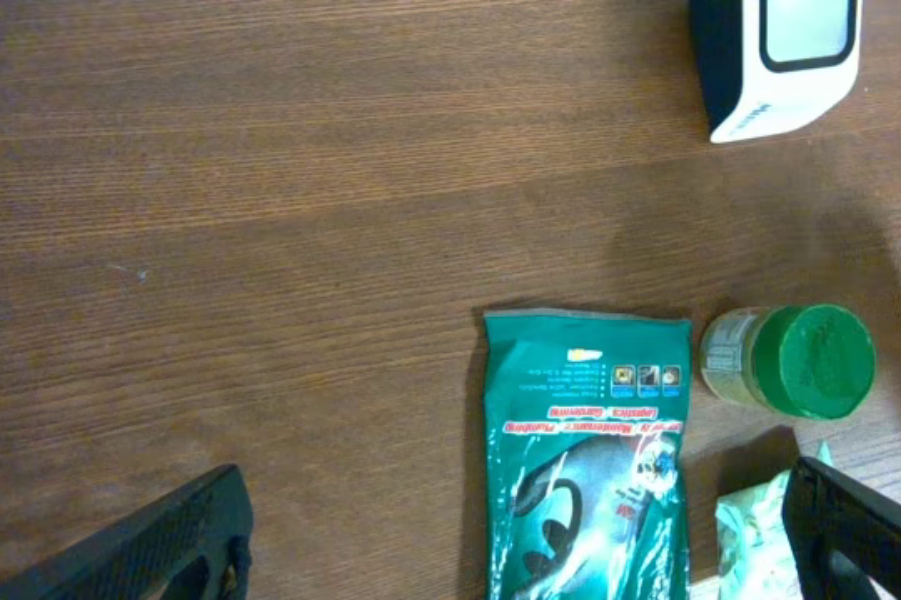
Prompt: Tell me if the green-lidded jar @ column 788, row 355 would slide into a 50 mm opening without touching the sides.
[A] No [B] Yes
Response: [A] No

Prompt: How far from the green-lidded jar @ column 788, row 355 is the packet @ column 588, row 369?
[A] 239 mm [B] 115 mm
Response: [B] 115 mm

